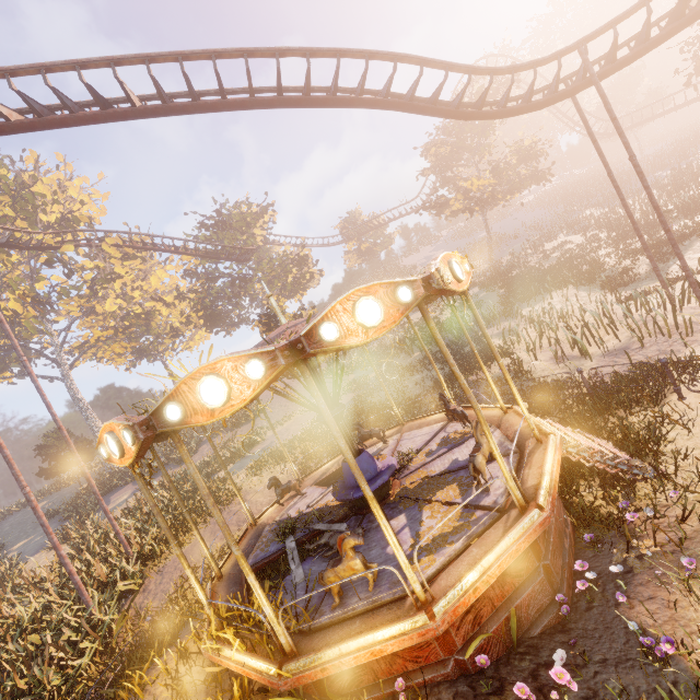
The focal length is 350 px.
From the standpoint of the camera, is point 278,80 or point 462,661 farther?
point 278,80

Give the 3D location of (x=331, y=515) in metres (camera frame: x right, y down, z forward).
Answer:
(-0.41, 3.80, 8.02)

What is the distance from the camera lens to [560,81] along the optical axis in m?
13.2

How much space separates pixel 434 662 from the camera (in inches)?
177

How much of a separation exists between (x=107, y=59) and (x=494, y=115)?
1246 cm

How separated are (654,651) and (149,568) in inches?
521

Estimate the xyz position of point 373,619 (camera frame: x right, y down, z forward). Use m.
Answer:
(0.30, 3.44, 4.46)

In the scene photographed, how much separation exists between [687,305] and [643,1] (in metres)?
9.57

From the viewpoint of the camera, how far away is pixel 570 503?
7.17m

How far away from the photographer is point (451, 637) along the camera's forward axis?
449cm

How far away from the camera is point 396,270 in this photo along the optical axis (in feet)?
195

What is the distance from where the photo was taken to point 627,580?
5.04 m

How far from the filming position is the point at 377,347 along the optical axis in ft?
100

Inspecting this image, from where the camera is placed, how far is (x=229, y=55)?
1023 cm

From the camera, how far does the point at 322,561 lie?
21.2 feet

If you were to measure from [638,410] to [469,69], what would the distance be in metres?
11.6

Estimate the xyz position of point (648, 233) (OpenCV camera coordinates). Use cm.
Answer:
(2026, -792, 2380)

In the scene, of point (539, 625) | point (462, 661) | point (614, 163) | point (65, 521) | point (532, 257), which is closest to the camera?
point (462, 661)

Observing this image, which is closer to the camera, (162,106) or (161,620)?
(161,620)

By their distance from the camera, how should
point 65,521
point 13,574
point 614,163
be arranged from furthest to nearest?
point 614,163 > point 65,521 > point 13,574

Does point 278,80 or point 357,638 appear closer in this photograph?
point 357,638

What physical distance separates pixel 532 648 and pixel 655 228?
29412 mm

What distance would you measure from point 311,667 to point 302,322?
510 centimetres
